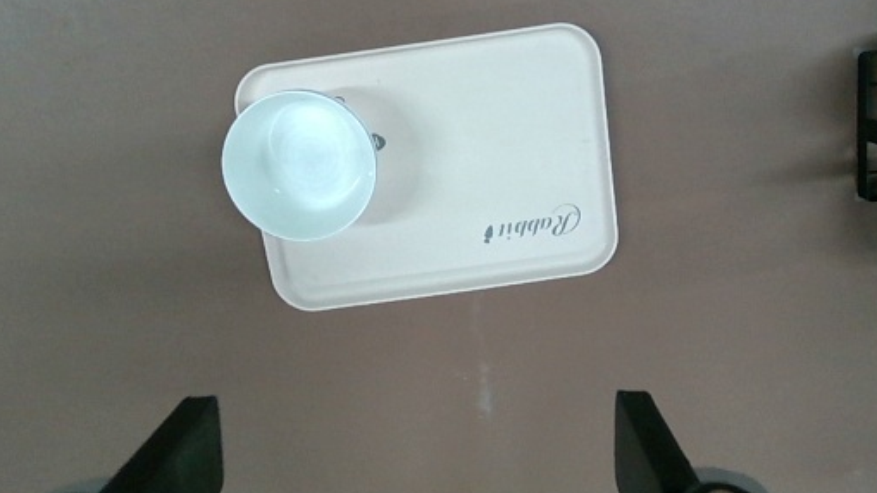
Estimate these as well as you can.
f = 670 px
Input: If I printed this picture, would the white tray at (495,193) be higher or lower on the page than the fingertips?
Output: Higher
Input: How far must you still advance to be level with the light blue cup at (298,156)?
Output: 39.5cm
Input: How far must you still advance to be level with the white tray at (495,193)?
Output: 41.9cm
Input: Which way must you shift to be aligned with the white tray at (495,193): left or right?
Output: Right
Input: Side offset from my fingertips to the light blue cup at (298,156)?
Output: Left 12.7cm
